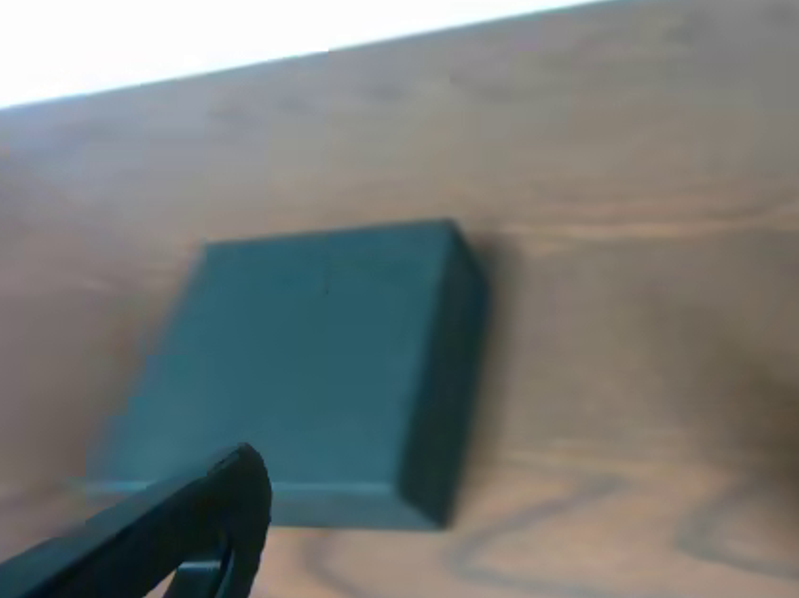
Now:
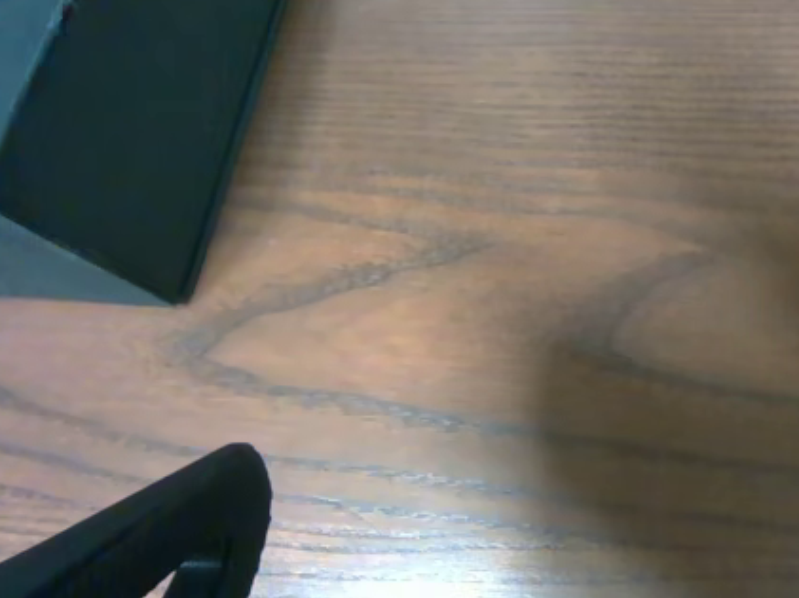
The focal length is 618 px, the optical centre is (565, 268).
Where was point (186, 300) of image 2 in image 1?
[450, 528]
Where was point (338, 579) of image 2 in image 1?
out of view
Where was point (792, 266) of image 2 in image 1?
out of view
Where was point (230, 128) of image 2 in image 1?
[462, 414]
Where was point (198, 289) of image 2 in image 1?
[455, 520]
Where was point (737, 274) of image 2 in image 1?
[781, 488]
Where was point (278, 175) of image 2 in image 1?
[491, 441]
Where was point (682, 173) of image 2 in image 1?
[739, 422]
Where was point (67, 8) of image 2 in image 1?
[411, 384]
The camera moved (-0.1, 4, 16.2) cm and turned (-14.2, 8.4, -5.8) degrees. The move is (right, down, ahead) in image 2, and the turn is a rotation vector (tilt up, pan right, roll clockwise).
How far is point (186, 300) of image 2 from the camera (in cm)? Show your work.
Match in image 1: (450, 528)
Lens distortion: small
With the camera's turn undone = (450, 528) rotated by (14.2, -8.4, 5.8) degrees = (346, 352)
Shift in x = 346 - 186 = 160 px
Pixels from centre = 346 - 565 = -219 px
Depth = (focal length * move right - pixels from centre * move ahead) / shift = (618 * (-0.1) - (-219) * 16.2) / 160 = (-61.8 - (-3547.8)) / 160 = 3486 / 160 = 21.8 cm
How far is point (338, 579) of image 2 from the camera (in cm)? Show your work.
Match in image 1: out of view, so can't triangulate
Estimated depth ≈ 18.4 cm
